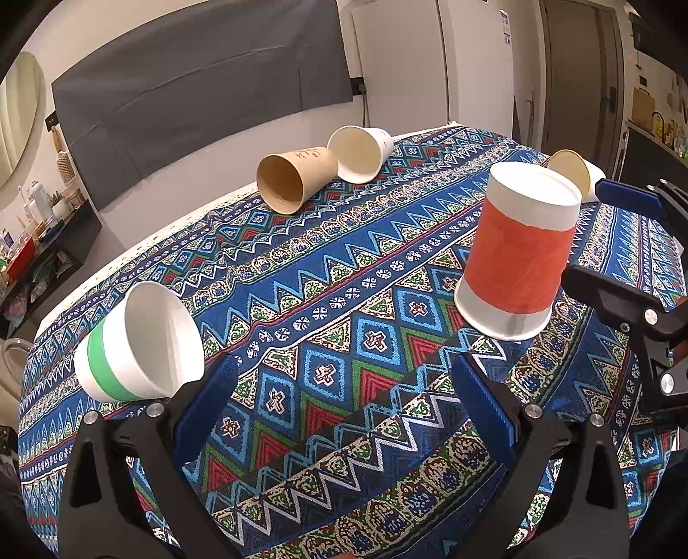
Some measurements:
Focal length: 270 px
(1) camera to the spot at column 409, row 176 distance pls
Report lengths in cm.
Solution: 31.6
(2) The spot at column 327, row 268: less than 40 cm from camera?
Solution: Yes.
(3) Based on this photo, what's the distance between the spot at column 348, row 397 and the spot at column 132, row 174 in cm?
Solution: 100.8
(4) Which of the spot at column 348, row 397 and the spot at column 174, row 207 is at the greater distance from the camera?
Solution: spot at column 174, row 207
